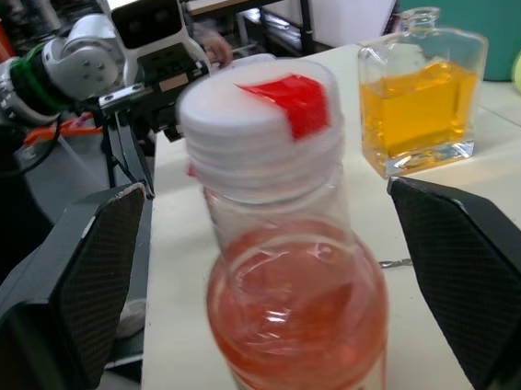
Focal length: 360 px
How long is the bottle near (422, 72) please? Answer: At full length, the bottle near (422, 72) measures close to 14.3 cm.
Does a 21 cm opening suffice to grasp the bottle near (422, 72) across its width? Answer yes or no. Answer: Yes.
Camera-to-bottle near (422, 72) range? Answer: Relative to the camera, the bottle near (422, 72) sits at a depth of 29.7 cm.
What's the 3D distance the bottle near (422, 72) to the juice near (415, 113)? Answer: Measured in 3D, the distance from the bottle near (422, 72) to the juice near (415, 113) is 3.6 cm.
